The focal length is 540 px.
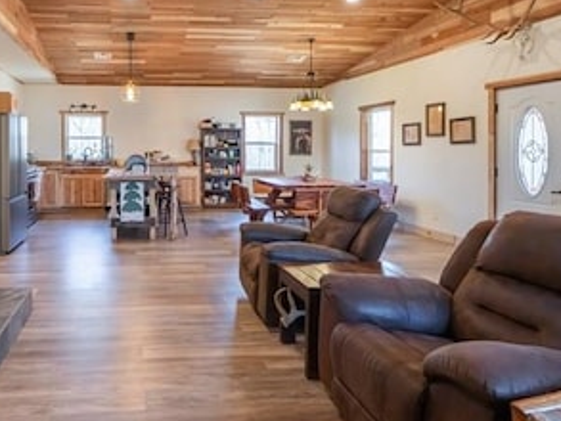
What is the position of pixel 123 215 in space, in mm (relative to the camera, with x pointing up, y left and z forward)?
(-66, 2161, 7154)

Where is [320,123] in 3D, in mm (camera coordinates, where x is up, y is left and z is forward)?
(1859, -745, 11872)

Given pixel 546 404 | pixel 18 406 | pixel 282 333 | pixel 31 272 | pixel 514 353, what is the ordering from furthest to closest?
pixel 31 272, pixel 282 333, pixel 18 406, pixel 514 353, pixel 546 404

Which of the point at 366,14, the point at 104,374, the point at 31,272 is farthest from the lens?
the point at 366,14

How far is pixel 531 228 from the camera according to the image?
2482 millimetres

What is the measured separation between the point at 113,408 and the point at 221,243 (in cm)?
459

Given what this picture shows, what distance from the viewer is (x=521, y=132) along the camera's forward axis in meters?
6.58

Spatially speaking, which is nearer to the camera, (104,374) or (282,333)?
(104,374)

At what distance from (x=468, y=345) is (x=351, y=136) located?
8901 millimetres

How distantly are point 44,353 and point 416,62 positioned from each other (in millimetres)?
6954

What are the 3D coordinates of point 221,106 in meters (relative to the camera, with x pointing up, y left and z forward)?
(2.17, 1.28, 11.19)

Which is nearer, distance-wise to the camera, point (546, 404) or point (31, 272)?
point (546, 404)

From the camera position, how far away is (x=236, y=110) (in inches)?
444

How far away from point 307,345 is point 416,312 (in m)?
0.66

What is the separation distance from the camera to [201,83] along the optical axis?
35.7 ft

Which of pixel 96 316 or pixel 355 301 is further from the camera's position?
pixel 96 316

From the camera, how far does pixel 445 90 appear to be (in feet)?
25.5

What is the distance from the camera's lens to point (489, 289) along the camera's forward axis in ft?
8.40

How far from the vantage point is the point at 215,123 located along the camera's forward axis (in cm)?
1104

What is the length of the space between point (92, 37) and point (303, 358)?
255 inches

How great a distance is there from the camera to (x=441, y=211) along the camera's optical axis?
7.99 meters

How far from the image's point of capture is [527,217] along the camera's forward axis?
8.48ft

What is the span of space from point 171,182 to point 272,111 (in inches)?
177
